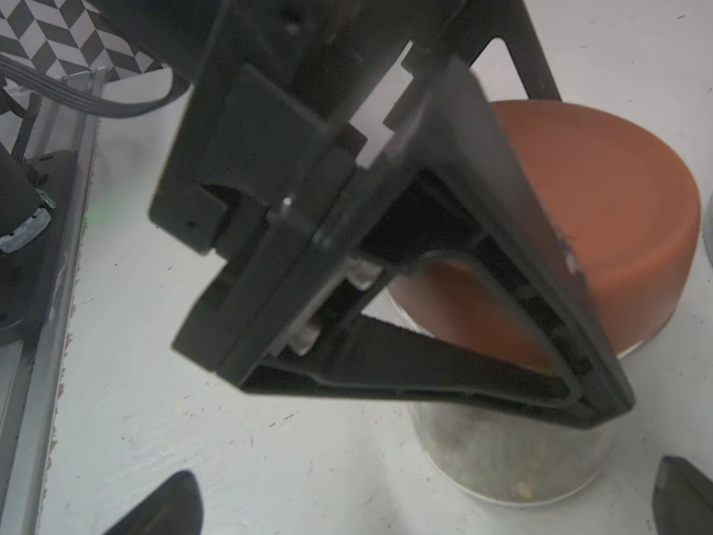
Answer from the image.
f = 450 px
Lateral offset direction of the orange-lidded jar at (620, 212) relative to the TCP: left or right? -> Confirmed: right.
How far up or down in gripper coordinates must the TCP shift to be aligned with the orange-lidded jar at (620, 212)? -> The gripper should go 1.8 in up.
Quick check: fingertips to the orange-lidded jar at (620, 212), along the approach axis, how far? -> About 1.2 in along the axis.
